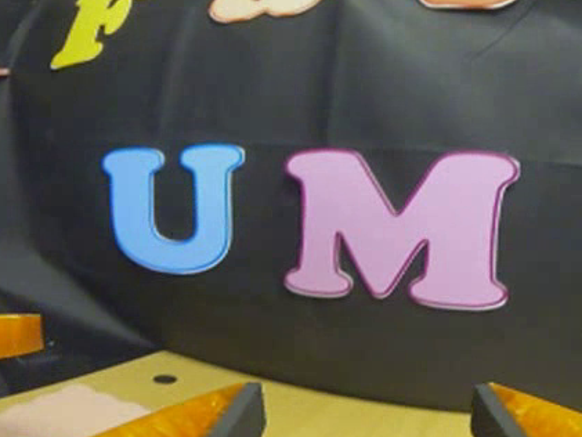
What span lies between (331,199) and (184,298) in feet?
1.326

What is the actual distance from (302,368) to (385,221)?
36.9 cm

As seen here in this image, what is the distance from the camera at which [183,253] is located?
32.71 inches

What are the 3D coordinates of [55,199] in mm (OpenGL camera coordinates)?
(-534, 59, -817)

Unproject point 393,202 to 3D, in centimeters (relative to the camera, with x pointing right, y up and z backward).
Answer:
(15.7, 2.9, -63.6)

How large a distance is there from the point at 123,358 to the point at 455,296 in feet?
2.636

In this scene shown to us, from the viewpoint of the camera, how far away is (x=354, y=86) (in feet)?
2.110

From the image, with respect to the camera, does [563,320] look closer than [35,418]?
Yes

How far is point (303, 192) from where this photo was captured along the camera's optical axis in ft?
2.294

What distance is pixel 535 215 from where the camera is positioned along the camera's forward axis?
1.792 ft

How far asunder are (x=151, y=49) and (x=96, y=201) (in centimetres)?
38.8

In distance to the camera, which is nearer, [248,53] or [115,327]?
[248,53]

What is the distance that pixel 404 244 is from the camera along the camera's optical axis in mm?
636

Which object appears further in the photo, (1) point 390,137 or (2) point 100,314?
(2) point 100,314

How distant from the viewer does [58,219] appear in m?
0.828

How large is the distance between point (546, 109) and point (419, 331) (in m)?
0.457

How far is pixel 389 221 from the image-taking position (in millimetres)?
641

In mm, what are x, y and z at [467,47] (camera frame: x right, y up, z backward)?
(262, 314, -562)

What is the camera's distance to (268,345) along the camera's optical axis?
78.9 centimetres

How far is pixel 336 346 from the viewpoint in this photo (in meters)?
0.722

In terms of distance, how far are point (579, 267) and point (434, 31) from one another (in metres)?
0.487
